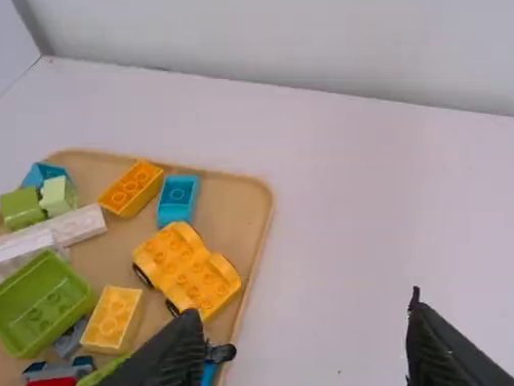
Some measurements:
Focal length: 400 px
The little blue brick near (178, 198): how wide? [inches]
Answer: 1.5 inches
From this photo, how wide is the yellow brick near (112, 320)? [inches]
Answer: 1.5 inches
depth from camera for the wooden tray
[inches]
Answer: 16.2 inches
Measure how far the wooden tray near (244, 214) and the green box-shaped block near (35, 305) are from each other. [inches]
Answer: 7.6 inches
